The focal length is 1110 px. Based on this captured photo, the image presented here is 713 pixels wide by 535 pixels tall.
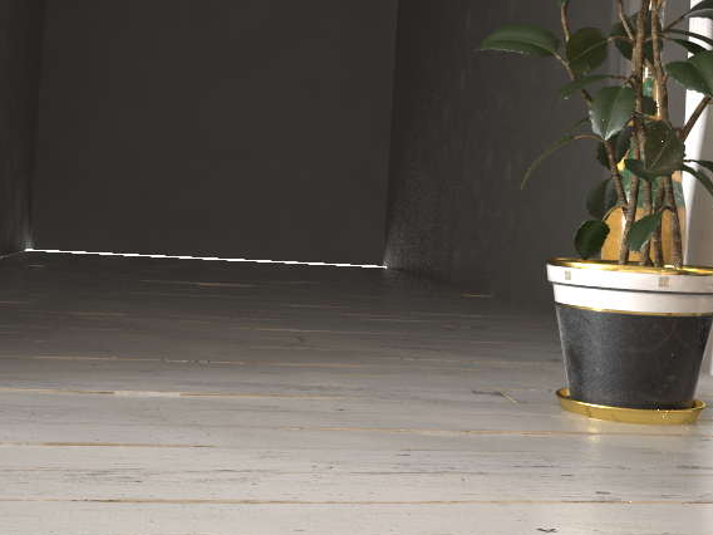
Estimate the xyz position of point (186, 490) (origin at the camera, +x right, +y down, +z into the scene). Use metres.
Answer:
(-0.21, 0.28, 1.43)

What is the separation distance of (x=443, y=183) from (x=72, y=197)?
299cm

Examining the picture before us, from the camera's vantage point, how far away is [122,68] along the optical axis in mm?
8259

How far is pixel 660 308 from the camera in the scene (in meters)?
2.05

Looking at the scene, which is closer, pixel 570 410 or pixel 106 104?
pixel 570 410

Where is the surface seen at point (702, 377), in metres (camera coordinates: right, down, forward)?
(0.88, 0.28, 2.82)

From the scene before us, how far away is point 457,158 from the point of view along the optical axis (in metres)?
6.52

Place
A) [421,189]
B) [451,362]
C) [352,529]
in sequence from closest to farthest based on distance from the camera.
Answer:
1. [352,529]
2. [451,362]
3. [421,189]

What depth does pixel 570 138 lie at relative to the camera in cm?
225

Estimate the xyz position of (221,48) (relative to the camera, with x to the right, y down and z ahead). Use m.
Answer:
(-1.02, -1.66, 8.37)

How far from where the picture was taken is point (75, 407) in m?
1.96

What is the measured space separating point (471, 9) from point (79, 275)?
2.68 m

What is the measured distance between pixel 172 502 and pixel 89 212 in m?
7.16

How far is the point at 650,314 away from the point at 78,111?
6813mm

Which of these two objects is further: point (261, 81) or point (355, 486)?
point (261, 81)

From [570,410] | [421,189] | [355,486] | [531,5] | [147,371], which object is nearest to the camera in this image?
[355,486]

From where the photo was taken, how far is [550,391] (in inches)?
96.2

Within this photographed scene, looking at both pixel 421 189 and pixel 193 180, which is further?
pixel 193 180

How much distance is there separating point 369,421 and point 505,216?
3.68 m

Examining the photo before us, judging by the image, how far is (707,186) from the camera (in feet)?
6.91

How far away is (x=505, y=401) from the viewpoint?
2292 millimetres

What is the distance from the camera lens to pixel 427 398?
2265 millimetres

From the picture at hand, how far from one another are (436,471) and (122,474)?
44cm
